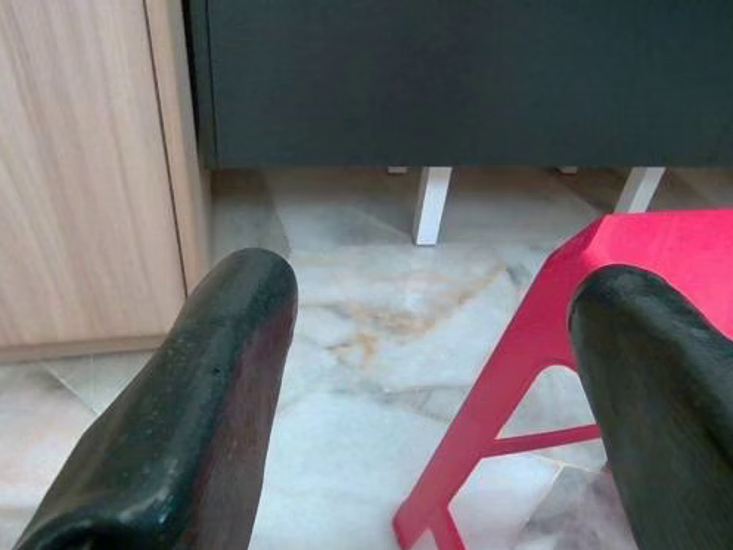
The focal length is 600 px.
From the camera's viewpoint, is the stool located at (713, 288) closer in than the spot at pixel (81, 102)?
yes

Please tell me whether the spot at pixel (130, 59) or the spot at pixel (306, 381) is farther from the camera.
spot at pixel (306, 381)

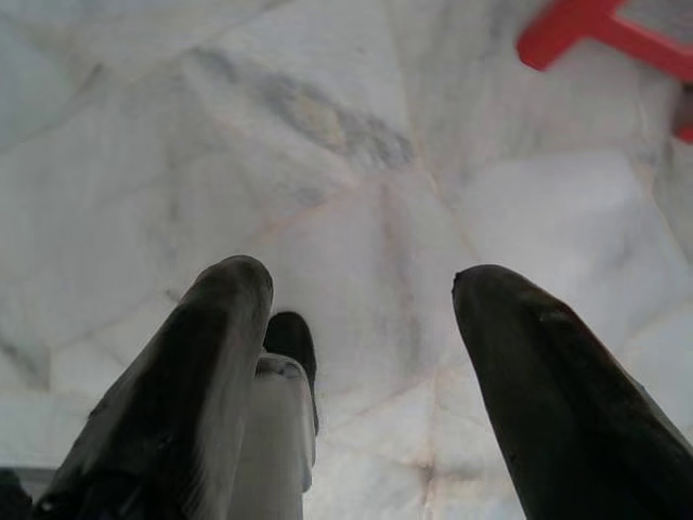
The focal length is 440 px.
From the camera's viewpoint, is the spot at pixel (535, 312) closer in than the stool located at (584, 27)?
yes

